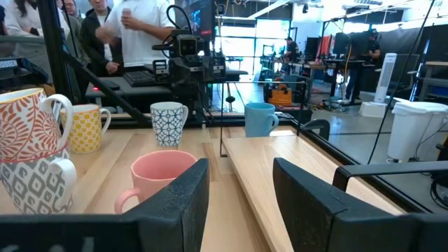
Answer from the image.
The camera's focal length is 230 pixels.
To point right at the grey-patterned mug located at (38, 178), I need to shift 26.2 cm left and 11.7 cm down.
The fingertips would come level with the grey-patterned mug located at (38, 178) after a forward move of 16.2 cm.
